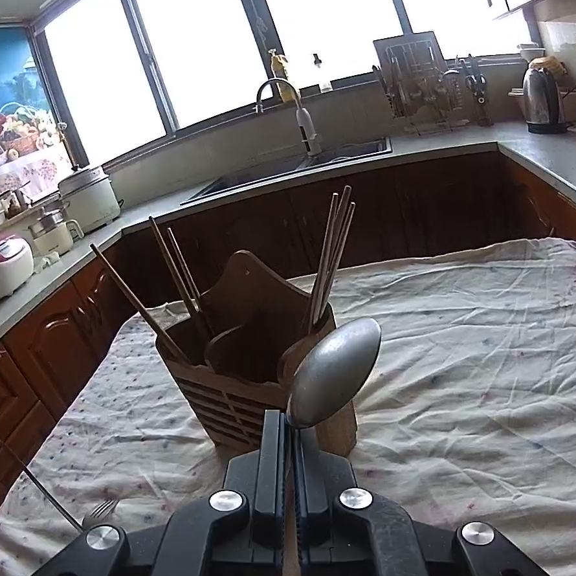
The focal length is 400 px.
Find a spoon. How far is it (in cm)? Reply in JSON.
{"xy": [336, 373], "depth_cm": 10.7}
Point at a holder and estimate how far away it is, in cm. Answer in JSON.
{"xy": [236, 398], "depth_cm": 31.1}
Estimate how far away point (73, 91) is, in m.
1.935
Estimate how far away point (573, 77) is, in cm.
107.1
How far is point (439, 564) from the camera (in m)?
0.063
